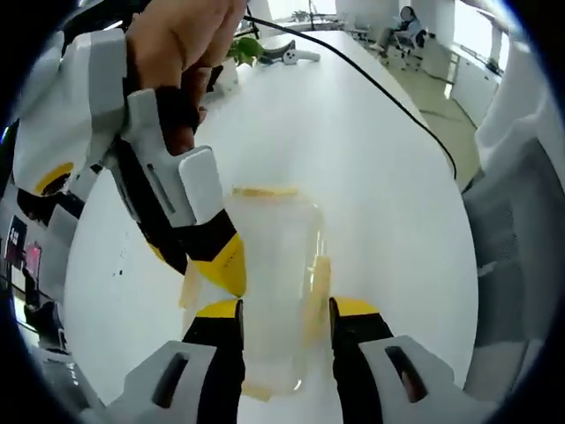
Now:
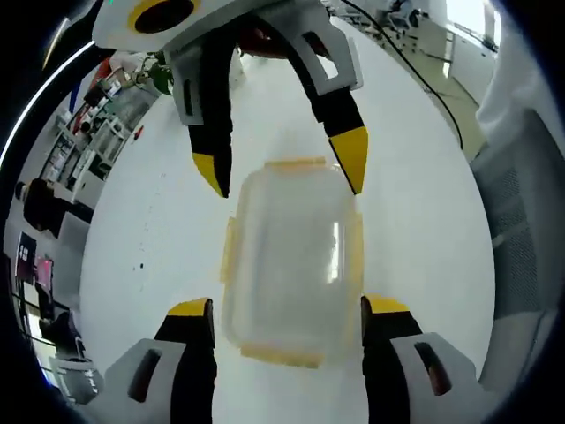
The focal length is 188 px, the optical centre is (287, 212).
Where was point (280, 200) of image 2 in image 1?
[250, 226]
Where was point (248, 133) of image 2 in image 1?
[230, 151]
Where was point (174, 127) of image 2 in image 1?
hidden
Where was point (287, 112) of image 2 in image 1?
[271, 131]
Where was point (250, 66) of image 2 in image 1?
[246, 77]
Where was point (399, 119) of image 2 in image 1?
[387, 145]
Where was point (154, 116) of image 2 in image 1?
hidden
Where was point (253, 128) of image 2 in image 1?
[236, 146]
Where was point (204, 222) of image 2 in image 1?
hidden
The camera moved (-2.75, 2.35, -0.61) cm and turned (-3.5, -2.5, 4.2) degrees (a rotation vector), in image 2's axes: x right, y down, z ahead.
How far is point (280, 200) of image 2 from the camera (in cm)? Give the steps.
Match in image 1: (250, 226)
Lens distortion: small
Corrected for the turn = (250, 226) rotated by (3.5, 2.5, -4.2) degrees = (259, 217)
Disparity in x = 259 − 280 = -21 px
Pixels from centre = 259 − 287 = -28 px
Depth = (focal length × move right − pixels from centre × move ahead) / disparity = (188 × (-2.75) − (-28) × (-0.61)) / (-21) = (-517 − 17.08) / (-21) = -534.08 / (-21) = 25.4 cm
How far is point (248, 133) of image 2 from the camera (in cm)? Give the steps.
Match in image 1: (230, 151)
Lens distortion: too large to triangulate
Estimated depth ≈ 32.9 cm
